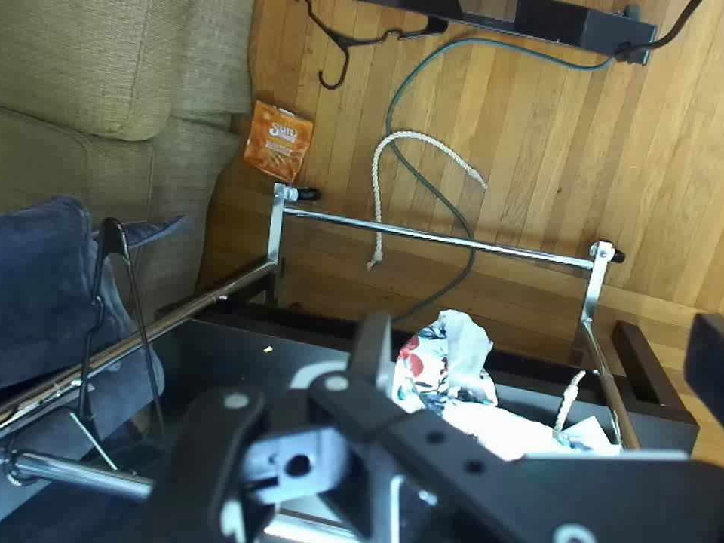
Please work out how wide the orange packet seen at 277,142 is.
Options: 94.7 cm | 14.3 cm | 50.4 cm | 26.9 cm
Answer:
14.3 cm
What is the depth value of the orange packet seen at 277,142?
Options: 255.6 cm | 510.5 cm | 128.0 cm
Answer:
128.0 cm
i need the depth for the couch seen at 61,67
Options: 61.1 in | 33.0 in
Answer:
33.0 in
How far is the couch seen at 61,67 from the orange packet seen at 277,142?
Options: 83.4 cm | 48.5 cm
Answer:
48.5 cm
